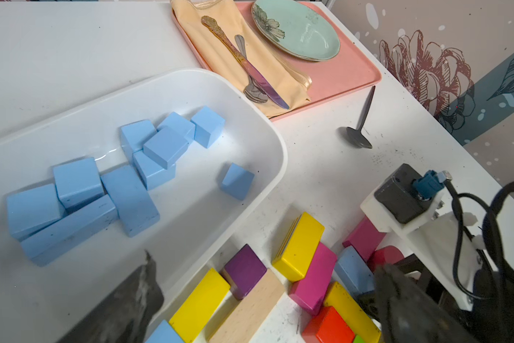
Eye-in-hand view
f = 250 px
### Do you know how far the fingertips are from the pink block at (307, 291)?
About 176 mm.

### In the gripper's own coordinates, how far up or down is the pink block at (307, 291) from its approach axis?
Go 147 mm down.

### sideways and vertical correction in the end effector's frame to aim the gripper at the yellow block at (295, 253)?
Move 32 mm right and 119 mm down.

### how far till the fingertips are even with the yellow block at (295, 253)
The yellow block at (295, 253): 105 mm.

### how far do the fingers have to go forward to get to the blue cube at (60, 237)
The blue cube at (60, 237): 72 mm.

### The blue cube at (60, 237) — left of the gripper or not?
yes

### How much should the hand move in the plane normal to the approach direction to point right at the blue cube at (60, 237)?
Move the gripper 155 mm left and 61 mm down.

